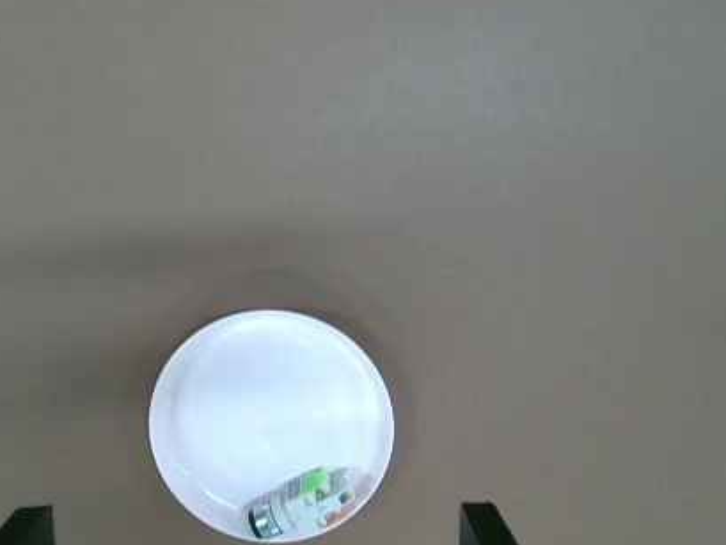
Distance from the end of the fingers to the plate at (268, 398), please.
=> Around 36.5 centimetres
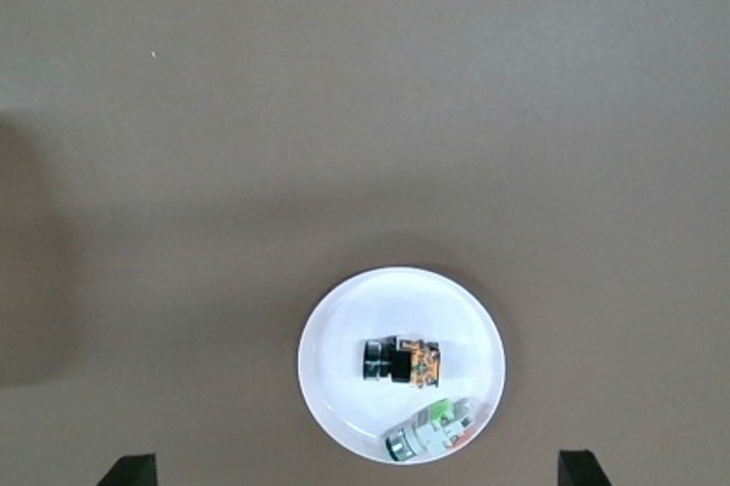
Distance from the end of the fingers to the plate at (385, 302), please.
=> Around 44.4 centimetres
